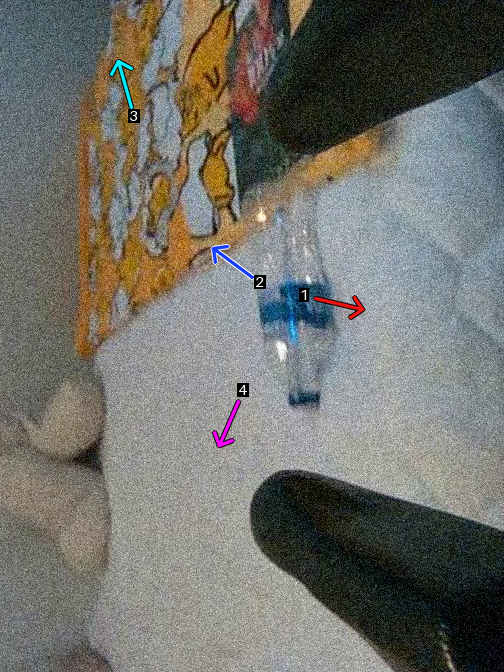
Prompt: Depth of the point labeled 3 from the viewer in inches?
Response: About 44.3 in.

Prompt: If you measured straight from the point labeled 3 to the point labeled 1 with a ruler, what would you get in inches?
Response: About 37.5 in.

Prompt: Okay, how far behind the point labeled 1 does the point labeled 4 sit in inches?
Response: About 8.9 in.

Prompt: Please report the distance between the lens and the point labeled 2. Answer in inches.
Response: About 26.6 in.

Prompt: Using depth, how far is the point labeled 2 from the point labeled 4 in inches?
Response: About 9.7 in.

